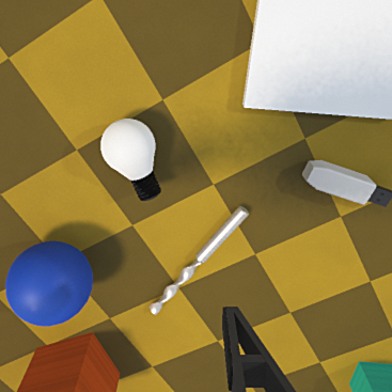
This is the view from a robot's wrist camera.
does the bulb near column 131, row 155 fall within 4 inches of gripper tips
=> yep
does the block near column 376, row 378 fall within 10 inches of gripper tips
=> yep
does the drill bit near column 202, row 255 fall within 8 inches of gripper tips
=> yep
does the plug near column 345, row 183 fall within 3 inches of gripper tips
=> nope
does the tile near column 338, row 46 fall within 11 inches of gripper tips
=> yep
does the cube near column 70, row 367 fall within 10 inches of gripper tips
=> yep
